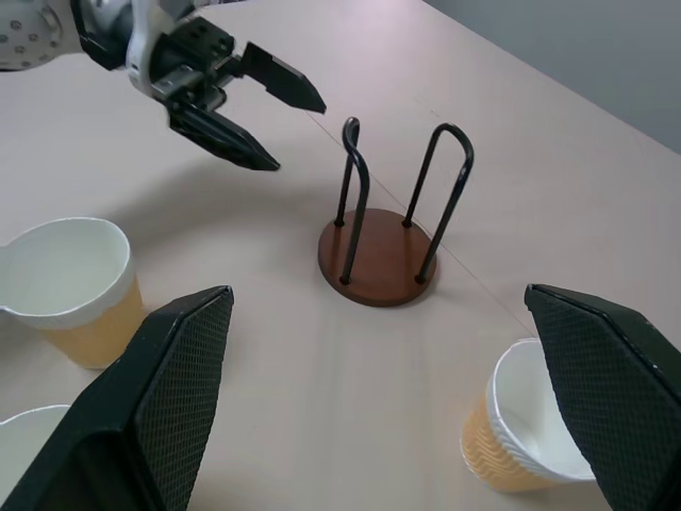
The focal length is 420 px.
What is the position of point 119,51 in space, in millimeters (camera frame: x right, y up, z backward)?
(-144, 136, -275)

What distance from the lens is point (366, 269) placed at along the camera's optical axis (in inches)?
14.12

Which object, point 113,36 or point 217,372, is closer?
point 217,372

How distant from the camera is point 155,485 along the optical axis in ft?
0.203

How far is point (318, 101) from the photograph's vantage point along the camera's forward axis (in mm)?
330

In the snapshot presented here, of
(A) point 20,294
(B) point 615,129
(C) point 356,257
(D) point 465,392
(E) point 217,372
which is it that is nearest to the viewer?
(E) point 217,372

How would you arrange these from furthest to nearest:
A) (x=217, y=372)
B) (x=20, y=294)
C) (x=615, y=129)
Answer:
(x=615, y=129)
(x=20, y=294)
(x=217, y=372)

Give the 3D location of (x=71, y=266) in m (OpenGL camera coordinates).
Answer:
(-0.174, -0.007, -0.274)

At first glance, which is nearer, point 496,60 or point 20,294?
point 20,294

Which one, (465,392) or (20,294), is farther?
(465,392)

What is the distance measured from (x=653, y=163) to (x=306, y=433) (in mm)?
561

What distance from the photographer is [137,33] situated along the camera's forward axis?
10.14 inches

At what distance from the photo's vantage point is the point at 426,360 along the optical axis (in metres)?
0.320

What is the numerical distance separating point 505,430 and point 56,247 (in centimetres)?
27.8

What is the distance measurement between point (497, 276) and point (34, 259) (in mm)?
354

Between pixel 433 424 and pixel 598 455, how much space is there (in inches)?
9.09

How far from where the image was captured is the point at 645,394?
2.52 inches

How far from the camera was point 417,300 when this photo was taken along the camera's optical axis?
1.159ft

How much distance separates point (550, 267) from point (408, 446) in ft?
0.749

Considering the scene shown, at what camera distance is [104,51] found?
27.1 cm

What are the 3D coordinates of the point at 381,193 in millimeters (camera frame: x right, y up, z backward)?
(46, 64, -428)

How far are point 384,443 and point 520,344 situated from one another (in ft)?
0.364

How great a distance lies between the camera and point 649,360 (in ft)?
0.213
